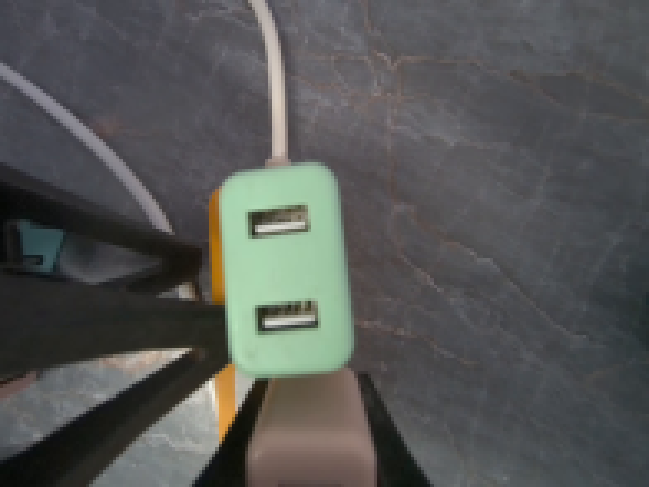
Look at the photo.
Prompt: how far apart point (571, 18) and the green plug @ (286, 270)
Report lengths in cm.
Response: 18 cm

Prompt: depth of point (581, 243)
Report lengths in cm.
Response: 13 cm

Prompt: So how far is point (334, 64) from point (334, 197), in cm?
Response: 11 cm

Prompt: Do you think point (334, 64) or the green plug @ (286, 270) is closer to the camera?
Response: The green plug @ (286, 270)

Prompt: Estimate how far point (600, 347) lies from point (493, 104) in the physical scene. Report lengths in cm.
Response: 11 cm

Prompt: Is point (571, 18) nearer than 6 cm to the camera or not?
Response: No

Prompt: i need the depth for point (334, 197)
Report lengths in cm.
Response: 6 cm

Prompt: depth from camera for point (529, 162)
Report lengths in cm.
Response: 13 cm

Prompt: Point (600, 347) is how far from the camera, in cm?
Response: 13 cm

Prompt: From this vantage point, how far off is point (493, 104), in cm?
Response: 13 cm

